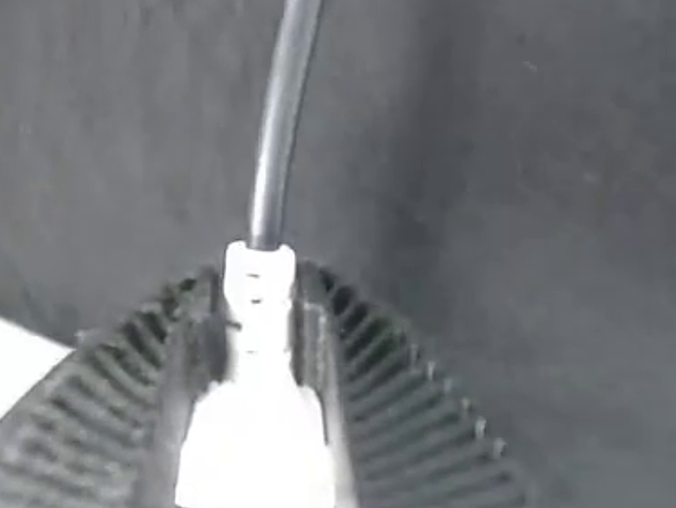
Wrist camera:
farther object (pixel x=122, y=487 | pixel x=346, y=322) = Pixel x=346, y=322.
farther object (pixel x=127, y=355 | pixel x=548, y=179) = Pixel x=548, y=179.
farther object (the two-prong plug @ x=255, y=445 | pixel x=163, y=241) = Pixel x=163, y=241.
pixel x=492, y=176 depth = 15 centimetres.
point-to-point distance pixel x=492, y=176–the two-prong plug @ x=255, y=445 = 6 centimetres.
